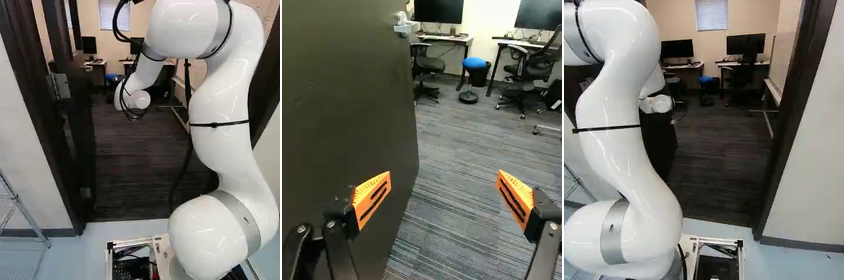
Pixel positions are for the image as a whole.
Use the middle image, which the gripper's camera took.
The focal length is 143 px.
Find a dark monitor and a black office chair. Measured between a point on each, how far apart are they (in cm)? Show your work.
Dark monitor: at (438, 8), depth ≈ 225.0 cm
Black office chair: at (430, 64), depth ≈ 187.7 cm
Difference across the image ≈ 110.1 cm
Depth difference = 225.0 - 187.7 = 37.3 cm
Total distance = √(difference across the image² + depth difference²) = √(110.1² + 37.3²) = 116.2 cm
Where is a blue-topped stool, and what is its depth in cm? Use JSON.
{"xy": [474, 63], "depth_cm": 187.5}
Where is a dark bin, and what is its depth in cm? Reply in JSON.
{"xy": [482, 76], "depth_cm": 264.7}
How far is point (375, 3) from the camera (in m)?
0.405
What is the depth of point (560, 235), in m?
0.098
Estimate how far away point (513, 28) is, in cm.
223.8
